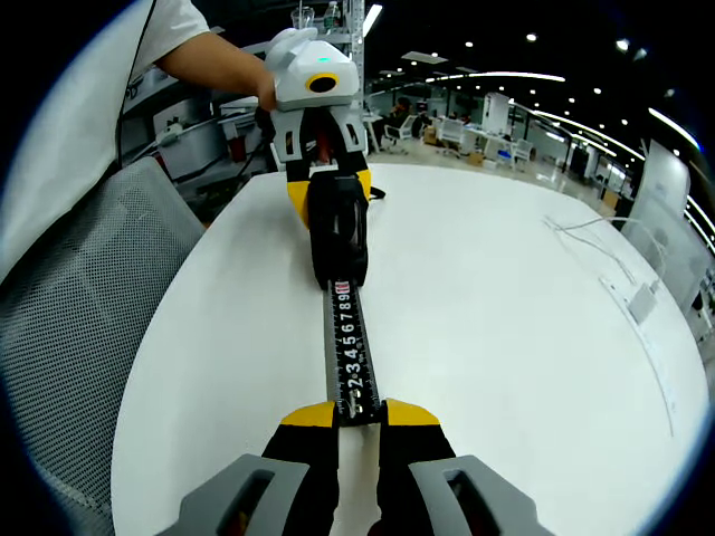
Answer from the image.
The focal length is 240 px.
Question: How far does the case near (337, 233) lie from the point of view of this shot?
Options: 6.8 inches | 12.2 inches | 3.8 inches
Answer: 6.8 inches

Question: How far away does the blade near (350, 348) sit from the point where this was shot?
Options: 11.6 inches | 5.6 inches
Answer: 5.6 inches

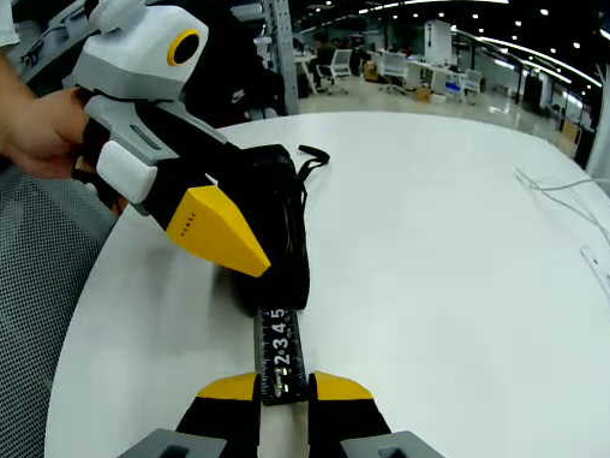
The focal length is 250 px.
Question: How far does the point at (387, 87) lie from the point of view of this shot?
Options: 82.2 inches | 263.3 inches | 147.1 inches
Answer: 147.1 inches

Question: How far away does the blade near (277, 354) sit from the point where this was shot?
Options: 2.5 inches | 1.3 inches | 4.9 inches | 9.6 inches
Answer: 4.9 inches

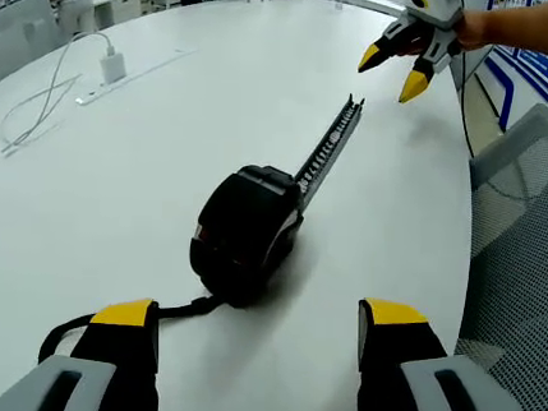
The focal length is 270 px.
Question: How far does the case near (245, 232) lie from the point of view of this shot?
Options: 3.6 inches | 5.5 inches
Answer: 5.5 inches

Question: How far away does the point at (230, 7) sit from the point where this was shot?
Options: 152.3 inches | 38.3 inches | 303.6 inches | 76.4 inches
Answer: 38.3 inches

